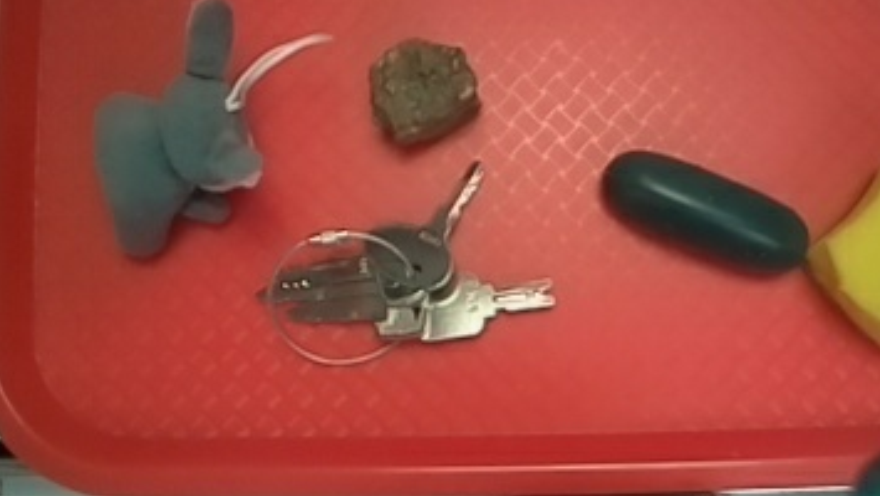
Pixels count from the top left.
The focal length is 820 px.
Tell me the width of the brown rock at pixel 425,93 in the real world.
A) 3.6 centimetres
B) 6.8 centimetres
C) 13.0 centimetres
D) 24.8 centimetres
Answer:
A)
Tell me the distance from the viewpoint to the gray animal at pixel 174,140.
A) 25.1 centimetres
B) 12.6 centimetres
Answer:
A)
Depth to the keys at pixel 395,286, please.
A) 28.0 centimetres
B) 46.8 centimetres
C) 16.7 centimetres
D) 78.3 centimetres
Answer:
A)
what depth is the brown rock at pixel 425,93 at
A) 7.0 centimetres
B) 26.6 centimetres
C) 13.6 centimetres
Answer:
B)
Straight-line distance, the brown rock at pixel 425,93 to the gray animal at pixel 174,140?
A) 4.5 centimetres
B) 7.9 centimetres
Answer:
B)
